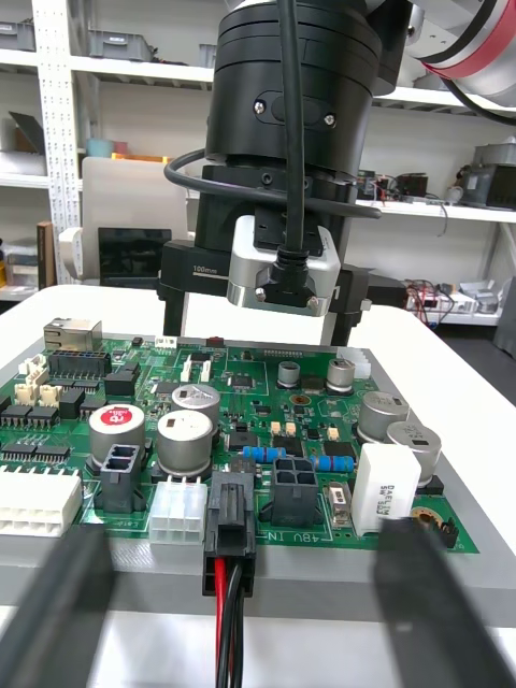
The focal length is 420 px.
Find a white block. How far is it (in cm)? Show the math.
Pixel: (384, 481)
Opposite edges: (377, 530), (394, 445)
Size in the image = √((394 − 377)² + (530 − 445)²) = 87 px
True size ≈ 2.5 cm
Distance = focal length × true size ÷ size in the image = 420 × 2.5 ÷ 87 = 12.1 cm
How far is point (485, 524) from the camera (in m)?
0.130
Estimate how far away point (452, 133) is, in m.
2.704
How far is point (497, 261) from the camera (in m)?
2.936
